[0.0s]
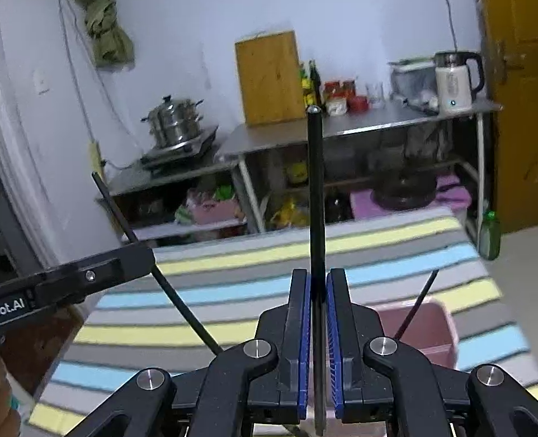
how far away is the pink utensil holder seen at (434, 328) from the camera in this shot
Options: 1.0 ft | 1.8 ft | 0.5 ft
1.0 ft
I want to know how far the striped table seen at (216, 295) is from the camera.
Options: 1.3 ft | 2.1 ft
2.1 ft
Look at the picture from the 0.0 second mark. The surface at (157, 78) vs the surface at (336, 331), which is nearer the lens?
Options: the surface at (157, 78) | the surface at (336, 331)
the surface at (336, 331)
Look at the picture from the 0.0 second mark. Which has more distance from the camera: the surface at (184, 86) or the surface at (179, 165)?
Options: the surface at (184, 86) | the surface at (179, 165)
the surface at (184, 86)
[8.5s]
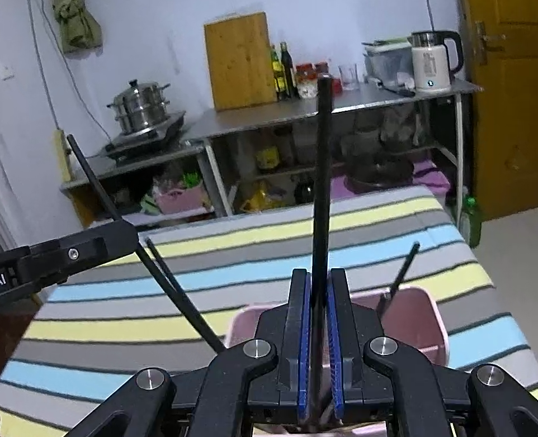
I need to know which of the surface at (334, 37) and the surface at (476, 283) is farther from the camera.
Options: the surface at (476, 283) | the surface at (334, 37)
the surface at (334, 37)
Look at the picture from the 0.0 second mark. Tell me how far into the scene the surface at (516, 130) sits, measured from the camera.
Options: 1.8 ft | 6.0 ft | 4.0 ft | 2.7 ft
4.0 ft
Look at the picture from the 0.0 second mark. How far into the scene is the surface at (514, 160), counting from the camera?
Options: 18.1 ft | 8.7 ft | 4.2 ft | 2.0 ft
4.2 ft
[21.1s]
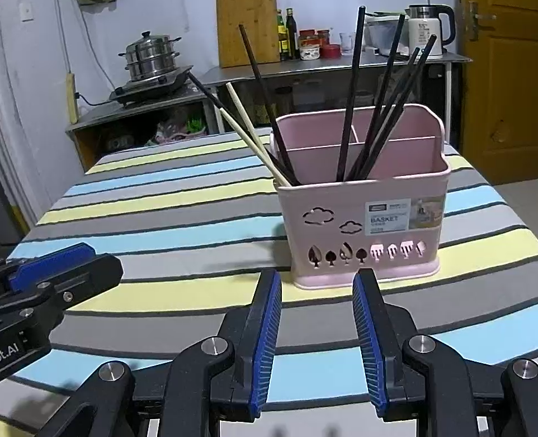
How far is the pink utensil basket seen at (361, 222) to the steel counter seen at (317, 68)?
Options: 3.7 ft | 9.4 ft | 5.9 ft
3.7 ft
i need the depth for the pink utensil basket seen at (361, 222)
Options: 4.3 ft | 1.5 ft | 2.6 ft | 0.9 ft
0.9 ft
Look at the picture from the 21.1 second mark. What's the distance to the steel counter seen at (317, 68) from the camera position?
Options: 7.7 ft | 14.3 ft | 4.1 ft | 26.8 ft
4.1 ft
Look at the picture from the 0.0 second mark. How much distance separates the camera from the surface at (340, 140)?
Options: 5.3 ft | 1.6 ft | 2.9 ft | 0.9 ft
5.3 ft
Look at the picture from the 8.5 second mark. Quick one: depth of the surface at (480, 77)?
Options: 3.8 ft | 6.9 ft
3.8 ft
